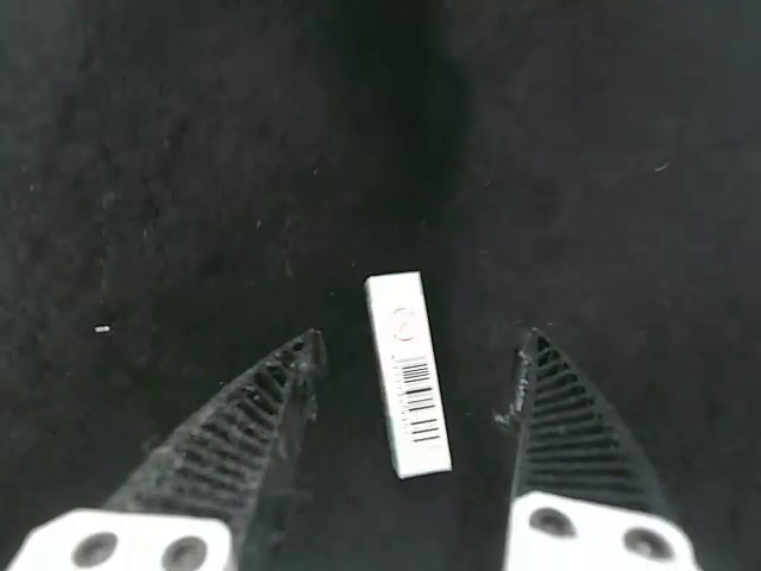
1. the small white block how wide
I'd estimate 0.7 inches.
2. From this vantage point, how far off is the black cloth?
Roughly 7.1 inches from the viewpoint.
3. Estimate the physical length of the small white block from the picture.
It's about 2.4 inches long.
